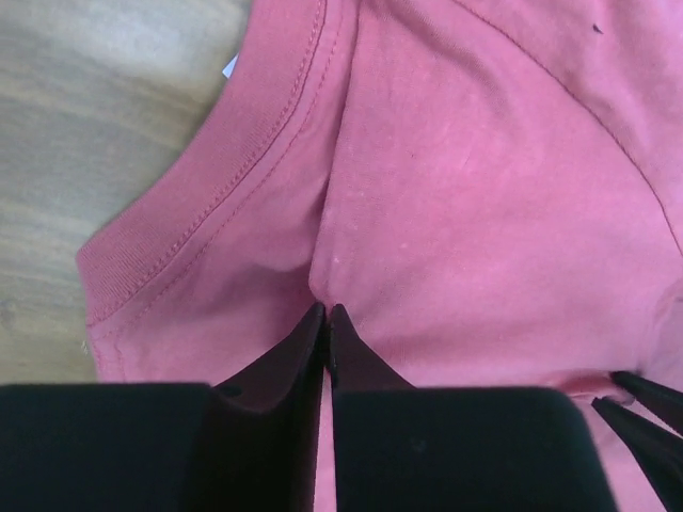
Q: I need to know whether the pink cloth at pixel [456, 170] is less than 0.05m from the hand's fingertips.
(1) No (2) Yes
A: 1
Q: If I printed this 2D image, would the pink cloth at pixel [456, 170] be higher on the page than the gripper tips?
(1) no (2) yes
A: 2
